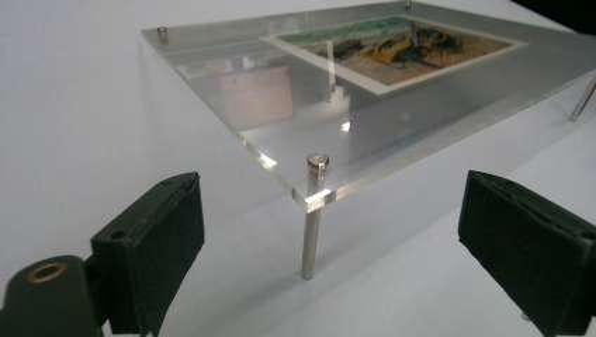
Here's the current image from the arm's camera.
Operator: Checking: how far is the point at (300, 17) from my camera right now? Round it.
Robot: From where the picture was taken, the point at (300, 17) is about 30 cm away.
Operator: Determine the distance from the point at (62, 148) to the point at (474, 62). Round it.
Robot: From the point at (62, 148) to the point at (474, 62) it is 27 cm.
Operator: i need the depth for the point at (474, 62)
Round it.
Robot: The point at (474, 62) is at a depth of 21 cm.
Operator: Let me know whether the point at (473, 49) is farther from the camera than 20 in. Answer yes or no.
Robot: no
